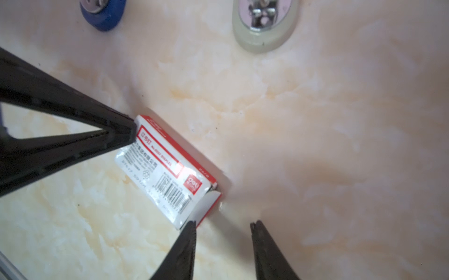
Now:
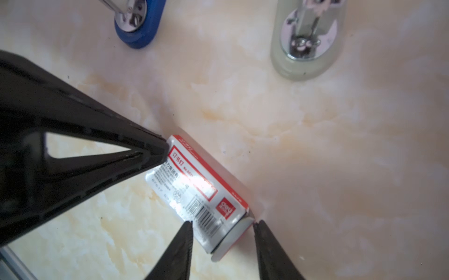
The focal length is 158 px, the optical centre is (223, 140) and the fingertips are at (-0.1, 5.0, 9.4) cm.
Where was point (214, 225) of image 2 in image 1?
[182, 201]
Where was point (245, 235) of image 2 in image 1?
[213, 208]
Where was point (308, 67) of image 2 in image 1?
[266, 37]
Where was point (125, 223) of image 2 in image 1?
[101, 208]
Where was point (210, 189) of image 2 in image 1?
[178, 165]
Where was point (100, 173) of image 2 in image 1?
[61, 150]
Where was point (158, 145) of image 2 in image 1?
[124, 123]
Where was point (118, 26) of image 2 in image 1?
[83, 7]
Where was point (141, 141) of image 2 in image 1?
[103, 118]
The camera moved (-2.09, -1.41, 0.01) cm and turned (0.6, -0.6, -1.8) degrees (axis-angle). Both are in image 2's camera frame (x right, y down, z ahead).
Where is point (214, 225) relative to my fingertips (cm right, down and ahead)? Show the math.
Match in image 1: (182, 201)
Lens distortion: small
Without the rotation = (182, 201) rotated by (-0.6, 0.6, 1.8) degrees = (182, 201)
Shift in x = 182 - 214 = -32 px
Pixels from centre = 182 - 223 = -41 px
Depth = (focal length × move right - pixels from centre × move ahead) / shift = (158 × (-2.09) - (-41) × 0.01) / (-32) = (-330.22 - (-0.41)) / (-32) = -329.81 / (-32) = 10.3 cm
Right of the camera ≈ -0.6 cm
Down from the camera ≈ 5.2 cm
From the fingertips = (right, down, depth) - fingertips = (-0.6, 5.2, 10.3) - (-0.1, 5.0, 9.4) = (-0.5, 0.2, 0.9) cm
If I closed now, would that point be between the fingertips? maybe
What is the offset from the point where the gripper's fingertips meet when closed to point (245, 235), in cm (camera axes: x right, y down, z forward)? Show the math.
Match in image 1: (213, 208)
Lens distortion: small
Without the rotation = (213, 208) rotated by (-0.6, 0.6, 1.8) degrees = (212, 210)
Shift in x = 212 - 245 = -33 px
Pixels from centre = 212 - 223 = -11 px
Depth = (focal length × move right - pixels from centre × move ahead) / shift = (158 × (-2.09) - (-11) × 0.01) / (-33) = (-330.22 - (-0.11)) / (-33) = -330.11 / (-33) = 10.0 cm
Right of the camera ≈ 1.4 cm
Down from the camera ≈ 5.7 cm
From the fingertips = (right, down, depth) - fingertips = (1.4, 5.7, 10.0) - (-0.1, 5.0, 9.4) = (1.5, 0.7, 0.6) cm
If I closed now, would that point be between the fingertips? yes
